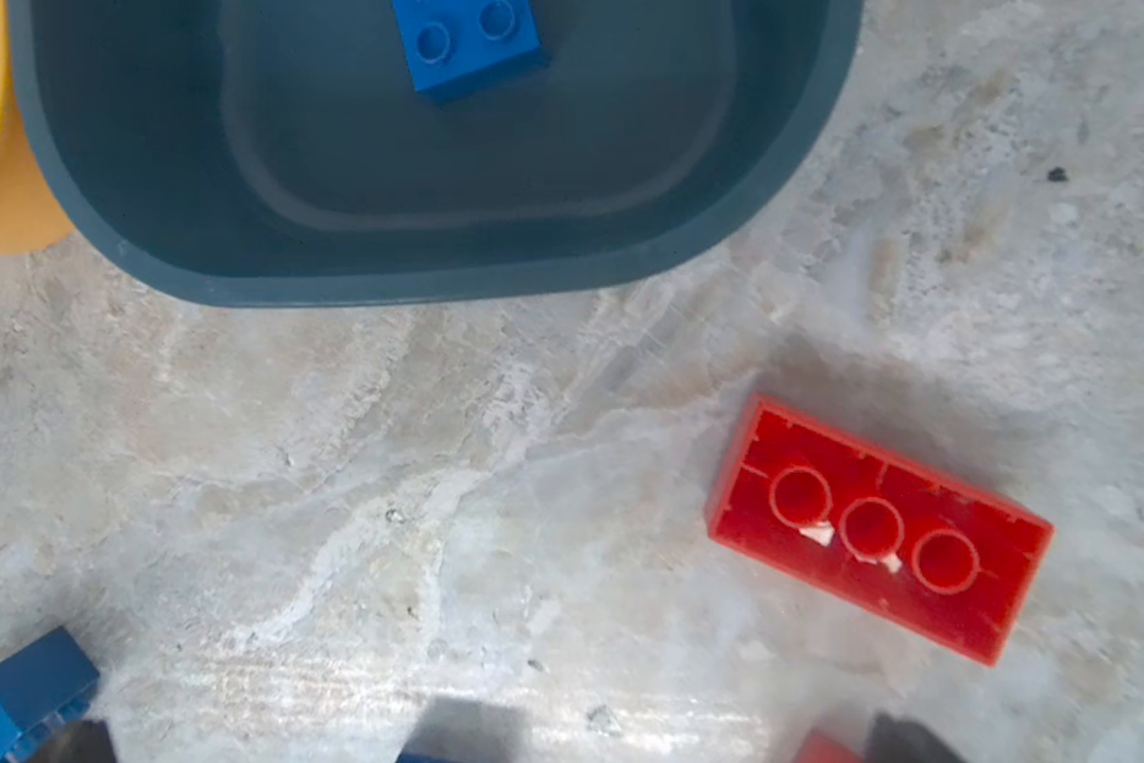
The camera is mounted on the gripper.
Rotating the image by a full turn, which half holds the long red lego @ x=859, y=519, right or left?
right
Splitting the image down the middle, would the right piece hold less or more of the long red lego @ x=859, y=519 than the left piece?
more
